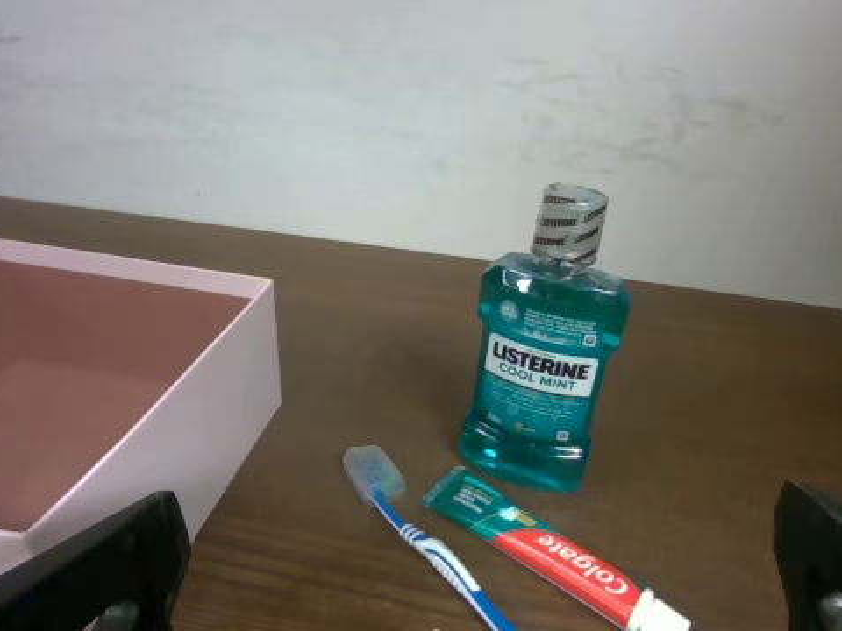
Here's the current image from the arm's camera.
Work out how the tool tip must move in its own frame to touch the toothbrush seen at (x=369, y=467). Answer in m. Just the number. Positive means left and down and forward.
+0.054, +0.146, +0.190
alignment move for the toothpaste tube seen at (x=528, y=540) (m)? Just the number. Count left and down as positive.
-0.033, +0.148
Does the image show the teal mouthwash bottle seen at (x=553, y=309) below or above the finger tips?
above
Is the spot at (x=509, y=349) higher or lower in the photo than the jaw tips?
higher
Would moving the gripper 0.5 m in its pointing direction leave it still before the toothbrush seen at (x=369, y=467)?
no
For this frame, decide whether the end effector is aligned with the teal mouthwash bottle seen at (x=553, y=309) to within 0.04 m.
no
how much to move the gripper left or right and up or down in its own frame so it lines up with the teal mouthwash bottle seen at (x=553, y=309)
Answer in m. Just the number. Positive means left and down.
-0.045, +0.043
